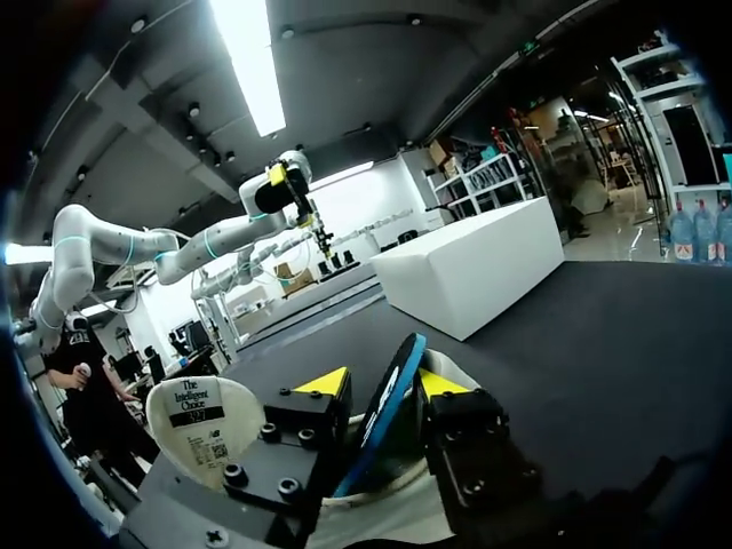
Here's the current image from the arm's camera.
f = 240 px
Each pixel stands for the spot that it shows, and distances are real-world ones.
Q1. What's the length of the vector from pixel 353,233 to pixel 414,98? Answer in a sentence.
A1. Pixel 353,233 and pixel 414,98 sit about 2.85 meters from each other.

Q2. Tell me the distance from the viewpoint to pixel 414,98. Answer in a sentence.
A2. The distance between the lens and pixel 414,98 is 3.50 meters.

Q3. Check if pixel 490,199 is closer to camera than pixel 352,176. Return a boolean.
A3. True

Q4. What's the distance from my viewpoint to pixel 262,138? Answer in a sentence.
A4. Pixel 262,138 is at a depth of 3.16 meters.

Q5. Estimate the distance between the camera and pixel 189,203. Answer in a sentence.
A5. The z-distance from the camera to pixel 189,203 is 3.54 meters.

